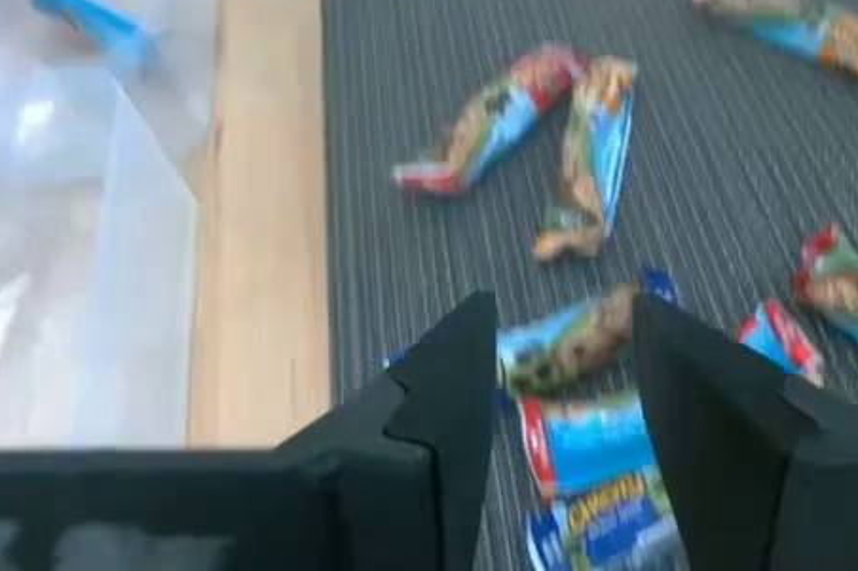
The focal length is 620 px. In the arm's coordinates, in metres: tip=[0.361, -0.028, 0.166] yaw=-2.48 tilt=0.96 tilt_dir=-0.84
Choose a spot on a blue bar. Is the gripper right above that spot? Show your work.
Blue bar: pixel (86, 6)
Where the gripper would land: (574, 503)
Gap right in the picture ≈ -0.304 m
Gap up in the picture ≈ 0.303 m
Picture right, in the arm's axes = (cos(yaw), sin(yaw)) = (cos(-2.48), sin(-2.48)) = (-0.789, -0.614)
Picture up, in the arm's axes = (-sin(yaw), cos(yaw)) = (0.614, -0.789)
Move = gap right · picture right + gap up · picture up = -0.304 · (-0.789, -0.614) + 0.303 · (0.614, -0.789) = (0.426, -0.052) m
New position = tip + move = (0.361, -0.028) + (0.426, -0.052) = (0.787, -0.080) m
Distance to move = √(0.426² + (-0.052)²) = 0.429 m
Lined up (within 0.02 m)? 0.429 ≥ 0.02, so no
